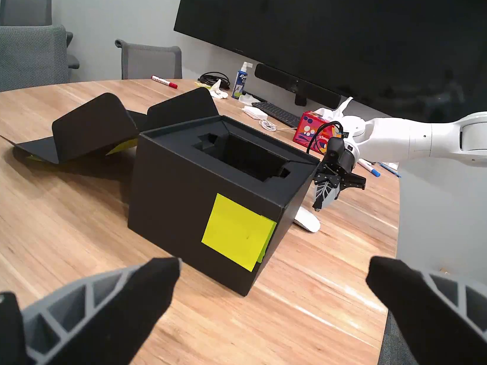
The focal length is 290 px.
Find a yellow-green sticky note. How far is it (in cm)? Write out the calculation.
Location: (238, 235)
Endpoints: (208, 219), (265, 248)
Span in the image = √((265 − 208)² + (248 − 219)²) = 64 px
Physical span ≈ 8.0 cm
Depth = focal length × physical span ÷ span in the image = 290 × 8.0 ÷ 64 = 36.2 cm
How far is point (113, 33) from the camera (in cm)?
182.3
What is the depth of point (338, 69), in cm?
134.0
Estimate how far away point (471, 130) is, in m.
0.572
